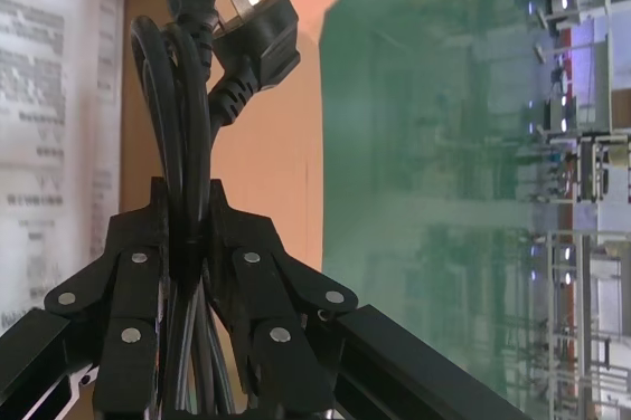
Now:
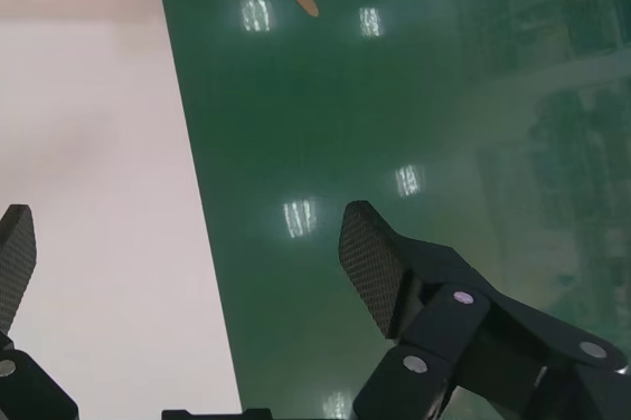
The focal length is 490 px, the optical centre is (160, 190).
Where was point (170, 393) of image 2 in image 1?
out of view
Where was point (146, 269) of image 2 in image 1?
out of view
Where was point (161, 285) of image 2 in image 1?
out of view
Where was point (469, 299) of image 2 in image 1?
on the gripper
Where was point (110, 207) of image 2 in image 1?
out of view
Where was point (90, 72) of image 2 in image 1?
out of view
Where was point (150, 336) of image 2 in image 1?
out of view
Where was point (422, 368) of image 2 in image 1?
on the gripper
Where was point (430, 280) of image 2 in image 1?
on the gripper
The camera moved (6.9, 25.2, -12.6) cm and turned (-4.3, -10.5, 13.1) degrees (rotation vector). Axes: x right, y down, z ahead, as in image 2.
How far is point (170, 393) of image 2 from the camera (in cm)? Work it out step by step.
Same point in image 1: out of view, so can't triangulate
Depth by eye ≈ 38.3 cm
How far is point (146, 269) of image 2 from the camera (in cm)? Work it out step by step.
Same point in image 1: out of view, so can't triangulate
Depth by eye ≈ 38.0 cm
